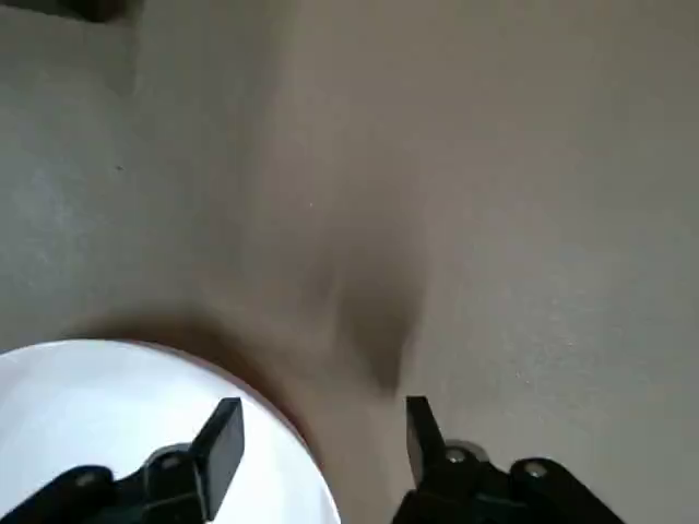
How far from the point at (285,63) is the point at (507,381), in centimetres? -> It comes to 14.7 cm.
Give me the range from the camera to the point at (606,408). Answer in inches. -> 6.7 in or so.
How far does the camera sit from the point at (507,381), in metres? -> 0.169 m from the camera.
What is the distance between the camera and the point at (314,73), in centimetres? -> I'd say 14.9 cm.
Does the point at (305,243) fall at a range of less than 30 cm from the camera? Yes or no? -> yes
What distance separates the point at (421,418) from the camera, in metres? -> About 0.129 m.
